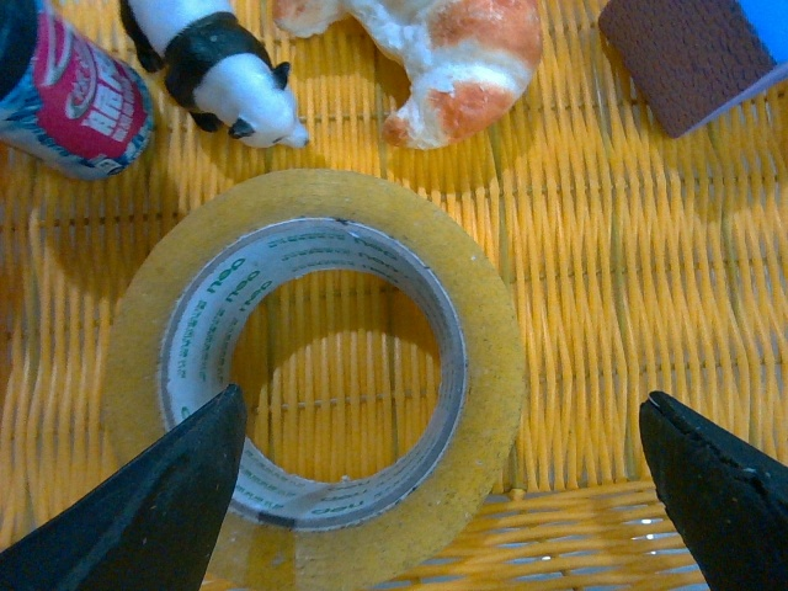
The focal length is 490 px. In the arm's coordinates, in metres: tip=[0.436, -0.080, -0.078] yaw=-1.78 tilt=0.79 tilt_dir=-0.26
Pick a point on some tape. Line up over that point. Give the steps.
Tape: at (493, 371)
Spot straight below the gripper: (402, 416)
Offset right in the picture ≈ 0.018 m
Offset up in the picture ≈ 0.010 m
Picture right, in the arm's axes = (cos(yaw), sin(yaw)) = (cos(-1.78), sin(-1.78)) = (-0.208, -0.978)
Picture up, in the arm's axes = (-sin(yaw), cos(yaw)) = (0.978, -0.208)
Move = offset right × picture right + offset up × picture up = 0.018 × (-0.208, -0.978) + 0.010 × (0.978, -0.208) = (0.006, -0.020) m
Goal = tip + move = (0.436, -0.080) + (0.006, -0.020) = (0.442, -0.100) m
Length of the move = √(0.006² + (-0.020)²) = 0.021 m
Lined up already (within 0.02 m)? 0.021 ≥ 0.02, so no
